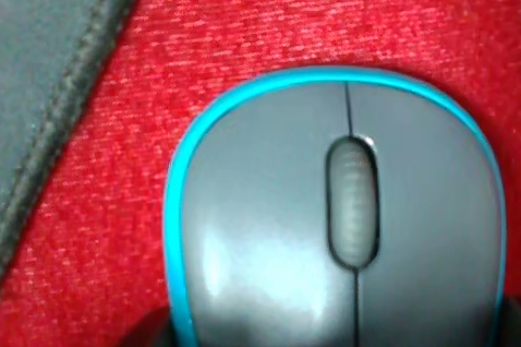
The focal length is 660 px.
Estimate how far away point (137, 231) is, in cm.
12.2
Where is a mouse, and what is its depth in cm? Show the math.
Location: (335, 207)
Opposite edges: (165, 256), (505, 256)
Size in pixels = 505 - 165 = 340 px
True size ~ 5.4 cm
Depth = focal length * true size / size in pixels = 660 * 5.4 / 340 = 10.5 cm
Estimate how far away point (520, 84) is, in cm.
11.9
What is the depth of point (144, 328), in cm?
9.8
